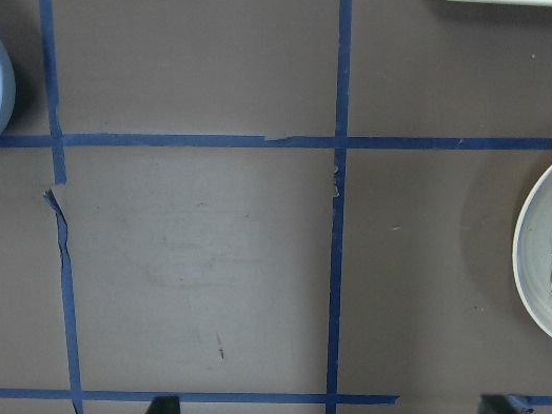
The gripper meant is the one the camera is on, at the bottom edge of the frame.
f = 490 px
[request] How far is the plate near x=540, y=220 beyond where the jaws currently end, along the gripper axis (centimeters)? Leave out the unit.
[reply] 27.0
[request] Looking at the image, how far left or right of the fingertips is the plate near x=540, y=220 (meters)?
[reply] 0.205 right
